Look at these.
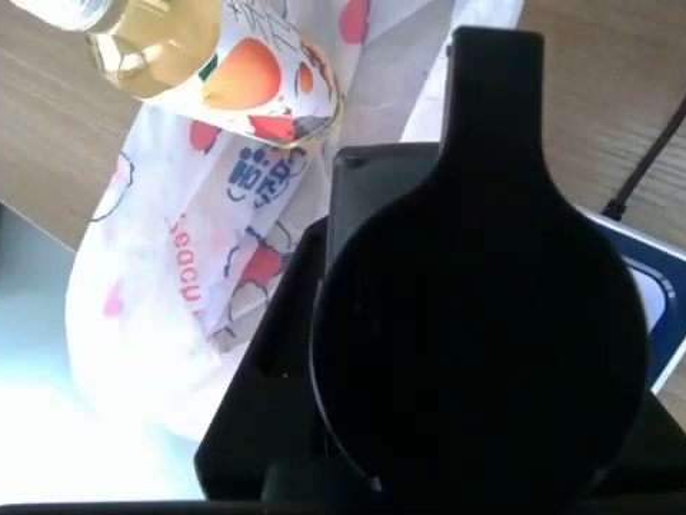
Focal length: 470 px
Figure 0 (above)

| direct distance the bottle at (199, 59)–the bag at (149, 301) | 17 centimetres |
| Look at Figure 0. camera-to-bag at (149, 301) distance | 31 centimetres |
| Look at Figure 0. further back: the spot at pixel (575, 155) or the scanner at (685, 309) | the spot at pixel (575, 155) |
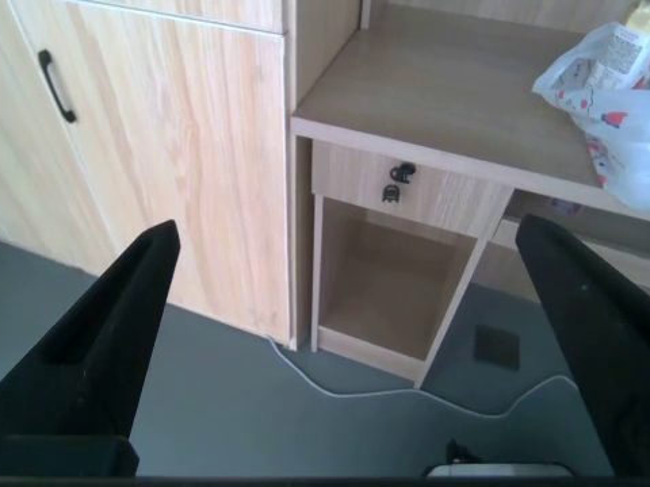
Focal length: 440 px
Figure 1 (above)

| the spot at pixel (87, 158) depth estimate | 80 centimetres |
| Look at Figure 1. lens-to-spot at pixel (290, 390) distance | 103 centimetres |
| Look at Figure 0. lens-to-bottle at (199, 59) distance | 20 centimetres |
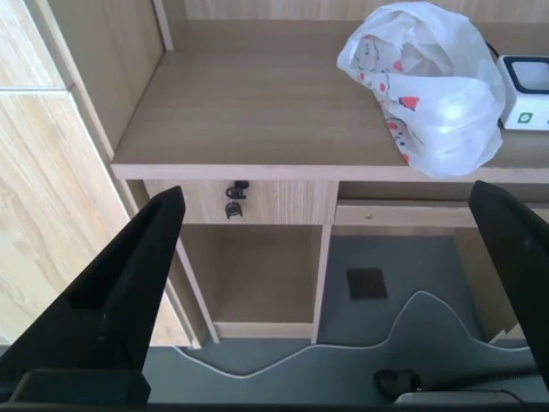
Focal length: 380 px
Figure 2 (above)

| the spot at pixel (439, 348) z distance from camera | 100 centimetres |
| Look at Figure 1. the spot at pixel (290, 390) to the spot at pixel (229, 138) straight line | 62 centimetres |
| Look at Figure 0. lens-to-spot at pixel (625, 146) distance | 23 centimetres |
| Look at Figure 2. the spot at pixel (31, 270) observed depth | 70 centimetres |
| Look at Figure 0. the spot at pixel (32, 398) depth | 144 centimetres |
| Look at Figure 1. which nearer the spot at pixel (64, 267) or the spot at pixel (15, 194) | the spot at pixel (15, 194) |
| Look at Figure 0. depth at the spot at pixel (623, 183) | 23 centimetres |
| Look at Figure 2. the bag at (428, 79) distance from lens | 43 centimetres |
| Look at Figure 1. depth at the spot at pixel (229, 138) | 67 centimetres |
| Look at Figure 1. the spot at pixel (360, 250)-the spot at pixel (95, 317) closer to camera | the spot at pixel (95, 317) |
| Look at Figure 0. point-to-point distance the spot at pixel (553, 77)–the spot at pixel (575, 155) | 4 centimetres |
